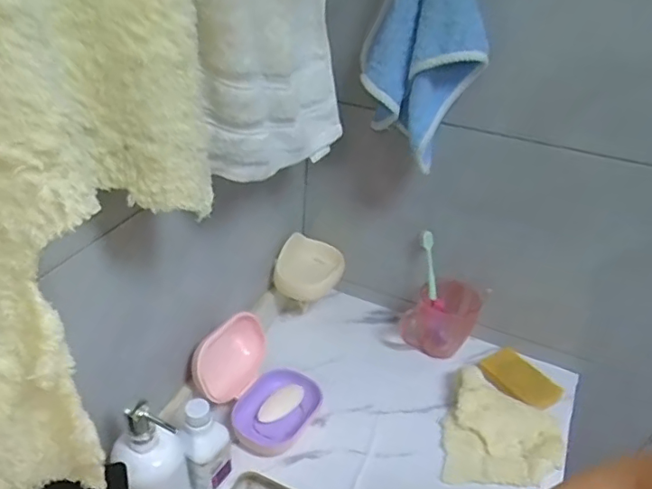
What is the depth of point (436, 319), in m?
0.815
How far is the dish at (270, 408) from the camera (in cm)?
74.5
